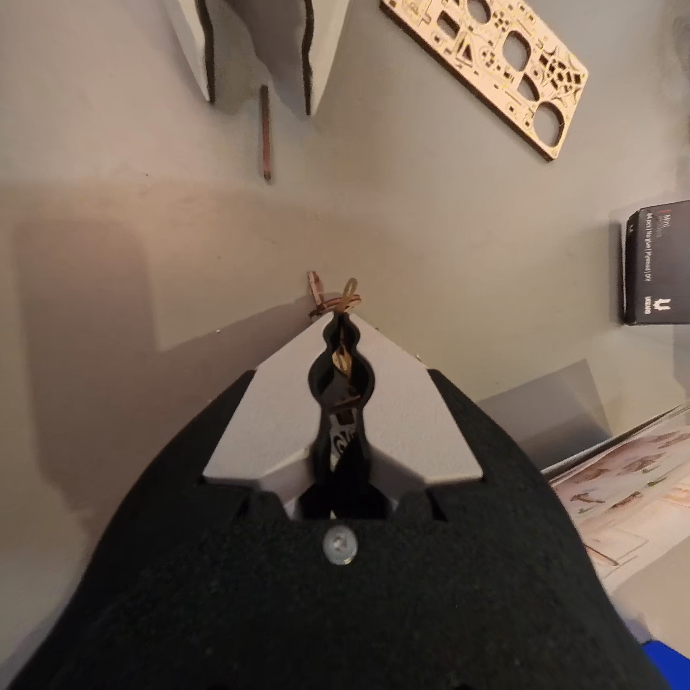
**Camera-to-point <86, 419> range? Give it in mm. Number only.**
137

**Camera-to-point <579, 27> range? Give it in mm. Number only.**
242

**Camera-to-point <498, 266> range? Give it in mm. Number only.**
214

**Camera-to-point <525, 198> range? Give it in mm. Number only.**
223

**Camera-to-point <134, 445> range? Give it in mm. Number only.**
142

